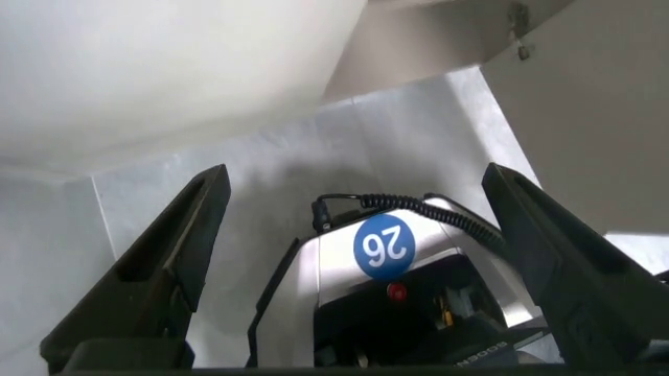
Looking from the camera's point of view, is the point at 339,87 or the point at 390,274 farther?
the point at 339,87

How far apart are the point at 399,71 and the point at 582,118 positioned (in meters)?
0.324

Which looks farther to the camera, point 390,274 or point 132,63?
point 390,274

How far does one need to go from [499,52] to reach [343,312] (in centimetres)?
56.5

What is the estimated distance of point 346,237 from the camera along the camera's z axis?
1.689 ft

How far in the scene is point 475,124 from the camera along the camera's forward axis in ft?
2.710

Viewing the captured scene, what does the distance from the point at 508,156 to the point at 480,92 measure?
0.565 feet

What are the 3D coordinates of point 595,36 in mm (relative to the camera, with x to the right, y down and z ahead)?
(376, -227, 484)

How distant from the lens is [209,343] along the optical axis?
0.682 meters

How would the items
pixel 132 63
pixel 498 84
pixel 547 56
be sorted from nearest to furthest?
pixel 132 63 < pixel 547 56 < pixel 498 84

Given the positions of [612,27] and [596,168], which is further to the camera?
[596,168]

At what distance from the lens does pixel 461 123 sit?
2.683ft

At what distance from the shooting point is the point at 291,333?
49.7 cm

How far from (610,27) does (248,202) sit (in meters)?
0.653

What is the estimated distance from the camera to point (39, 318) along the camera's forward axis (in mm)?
442

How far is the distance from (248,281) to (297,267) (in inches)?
9.55

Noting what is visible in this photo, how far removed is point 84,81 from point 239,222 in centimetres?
49.4

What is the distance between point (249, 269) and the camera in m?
0.701

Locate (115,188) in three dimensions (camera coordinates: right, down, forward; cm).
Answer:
(-41.9, -1.0, 65.1)

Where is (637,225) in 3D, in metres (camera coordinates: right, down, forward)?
(0.512, 0.053, 0.570)

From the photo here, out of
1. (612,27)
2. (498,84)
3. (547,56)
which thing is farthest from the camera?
(498,84)

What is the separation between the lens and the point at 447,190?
2.621ft

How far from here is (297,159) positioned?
0.726 metres
